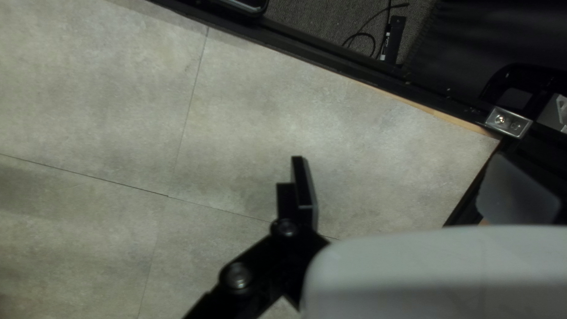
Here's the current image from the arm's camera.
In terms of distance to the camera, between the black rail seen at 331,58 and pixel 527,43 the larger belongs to pixel 527,43.
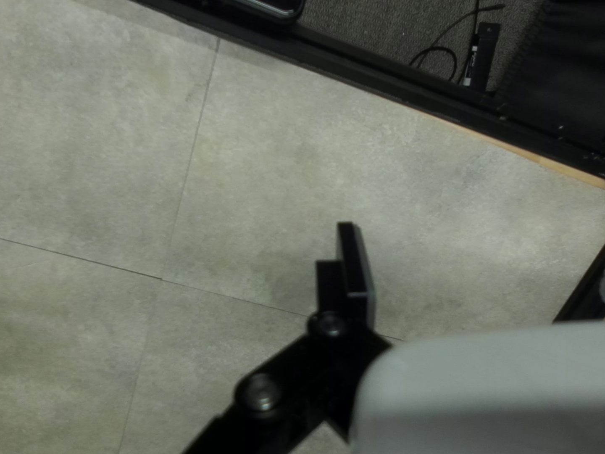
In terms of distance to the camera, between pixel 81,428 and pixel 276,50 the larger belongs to pixel 81,428.
